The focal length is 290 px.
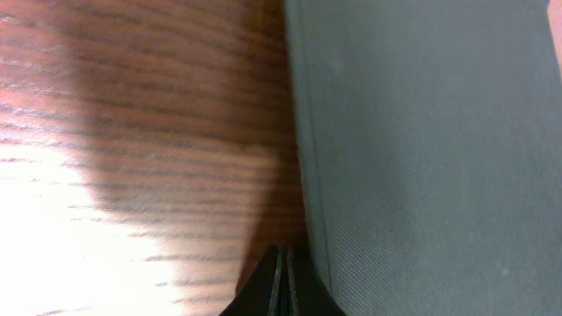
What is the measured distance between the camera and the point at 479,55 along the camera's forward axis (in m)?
0.17

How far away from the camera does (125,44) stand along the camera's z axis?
3.55 inches

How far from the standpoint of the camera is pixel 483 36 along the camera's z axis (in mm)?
164

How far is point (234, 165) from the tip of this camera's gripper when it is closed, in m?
0.04

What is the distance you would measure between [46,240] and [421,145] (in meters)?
0.17

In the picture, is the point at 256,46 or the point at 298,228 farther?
the point at 298,228

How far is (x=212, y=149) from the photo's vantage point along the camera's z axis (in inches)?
4.50

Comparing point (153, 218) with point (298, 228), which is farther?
point (298, 228)

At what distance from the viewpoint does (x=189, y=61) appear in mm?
100

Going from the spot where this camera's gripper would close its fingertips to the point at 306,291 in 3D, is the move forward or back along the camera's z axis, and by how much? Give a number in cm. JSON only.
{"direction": "back", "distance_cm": 3.3}

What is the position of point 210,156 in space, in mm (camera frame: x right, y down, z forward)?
(-29, -1, 115)

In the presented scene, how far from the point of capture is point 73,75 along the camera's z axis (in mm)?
86

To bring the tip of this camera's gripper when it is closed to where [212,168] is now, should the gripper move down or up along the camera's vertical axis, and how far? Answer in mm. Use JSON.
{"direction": "up", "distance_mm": 30}

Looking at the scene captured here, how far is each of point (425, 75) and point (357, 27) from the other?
0.05m

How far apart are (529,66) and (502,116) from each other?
4.0 cm

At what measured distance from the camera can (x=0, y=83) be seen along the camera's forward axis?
0.08 m

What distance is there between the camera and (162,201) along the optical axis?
0.365 feet

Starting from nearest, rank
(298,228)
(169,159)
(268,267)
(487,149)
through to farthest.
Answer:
1. (268,267)
2. (169,159)
3. (298,228)
4. (487,149)

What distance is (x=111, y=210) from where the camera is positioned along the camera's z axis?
104 mm

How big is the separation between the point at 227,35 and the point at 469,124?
0.14m

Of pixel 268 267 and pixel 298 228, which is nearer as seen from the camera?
pixel 268 267

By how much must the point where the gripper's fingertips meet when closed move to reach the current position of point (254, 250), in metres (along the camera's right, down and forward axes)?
(-0.013, 0.012, 0.045)

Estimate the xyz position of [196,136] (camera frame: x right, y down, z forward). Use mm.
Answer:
(-33, -8, 110)

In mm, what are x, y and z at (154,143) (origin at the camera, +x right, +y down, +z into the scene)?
(-47, -5, 104)

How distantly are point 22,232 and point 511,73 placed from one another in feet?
0.83

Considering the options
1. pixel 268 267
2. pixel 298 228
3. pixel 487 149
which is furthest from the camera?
pixel 487 149

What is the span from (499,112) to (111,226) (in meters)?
0.21
